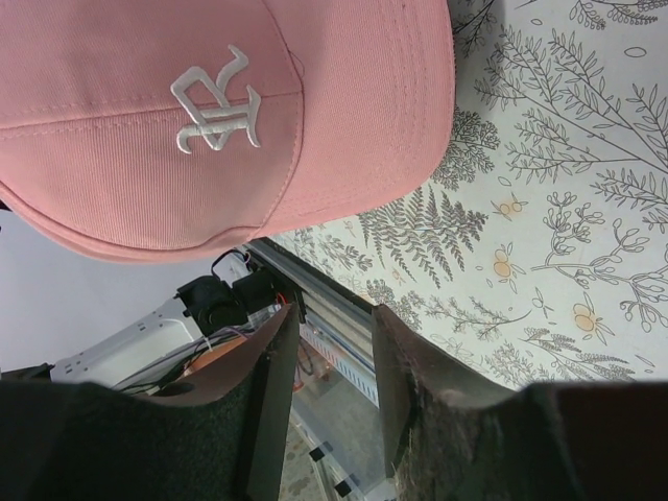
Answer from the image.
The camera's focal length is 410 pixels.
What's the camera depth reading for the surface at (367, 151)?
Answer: Roughly 22.2 centimeters.
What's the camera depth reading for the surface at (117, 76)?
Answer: Roughly 15.9 centimeters.
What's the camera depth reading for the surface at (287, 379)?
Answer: Roughly 11.9 centimeters.
